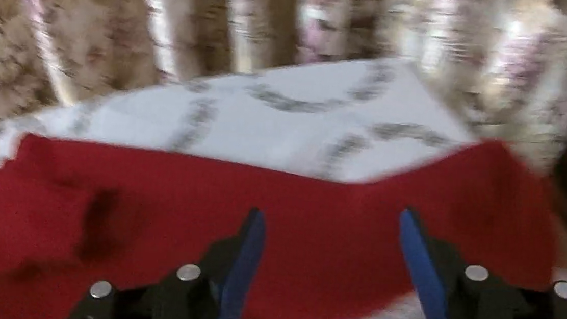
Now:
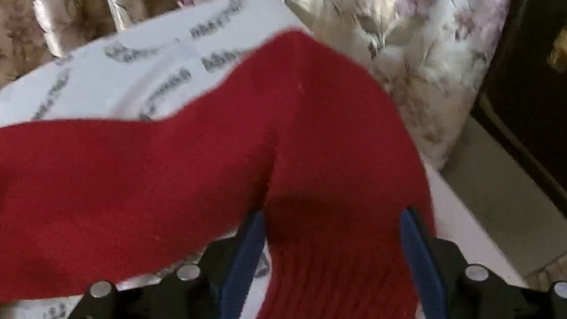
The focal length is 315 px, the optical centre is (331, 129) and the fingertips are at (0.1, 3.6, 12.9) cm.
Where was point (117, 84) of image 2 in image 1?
[280, 134]
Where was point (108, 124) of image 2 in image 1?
[285, 178]
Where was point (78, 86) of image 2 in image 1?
[229, 123]
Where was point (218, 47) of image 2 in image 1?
[383, 116]
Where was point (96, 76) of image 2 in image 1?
[250, 117]
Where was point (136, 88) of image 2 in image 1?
[307, 144]
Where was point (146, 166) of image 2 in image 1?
[337, 229]
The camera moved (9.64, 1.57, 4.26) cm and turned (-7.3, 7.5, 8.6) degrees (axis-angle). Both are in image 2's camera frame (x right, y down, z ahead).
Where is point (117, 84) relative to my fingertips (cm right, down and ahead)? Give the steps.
Same point in image 1: (280, 134)
Lens distortion: too large to triangulate
Depth ≈ 20.8 cm
Right of the camera ≈ -17.2 cm
Down from the camera ≈ -3.6 cm
From the fingertips = (right, down, depth) - fingertips = (-17.2, -3.6, 20.8) - (0.1, 3.6, 12.9) = (-17.3, -7.2, 7.9) cm
Between the fingers? no
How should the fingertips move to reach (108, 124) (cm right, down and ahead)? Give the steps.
Same point in image 1: (285, 178)
Lens distortion: too large to triangulate
Depth ≈ 16.5 cm
Right of the camera ≈ -14.3 cm
Down from the camera ≈ -0.3 cm
From the fingertips = (right, down, depth) - fingertips = (-14.3, -0.3, 16.5) - (0.1, 3.6, 12.9) = (-14.4, -3.9, 3.6) cm
Between the fingers? no
